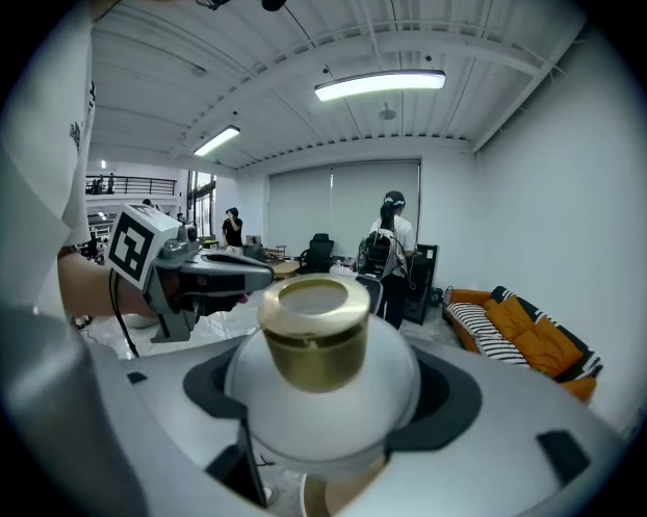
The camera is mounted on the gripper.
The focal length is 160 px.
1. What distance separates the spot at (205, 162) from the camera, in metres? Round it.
Roughly 3.18 metres.
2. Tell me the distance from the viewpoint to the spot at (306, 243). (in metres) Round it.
The camera is 3.74 metres from the spot at (306, 243).
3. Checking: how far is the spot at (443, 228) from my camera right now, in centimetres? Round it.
The camera is 235 centimetres from the spot at (443, 228).
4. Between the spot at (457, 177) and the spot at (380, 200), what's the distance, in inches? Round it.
It's about 60 inches.
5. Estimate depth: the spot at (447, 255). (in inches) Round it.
About 93 inches.
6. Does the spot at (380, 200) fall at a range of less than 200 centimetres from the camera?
nope
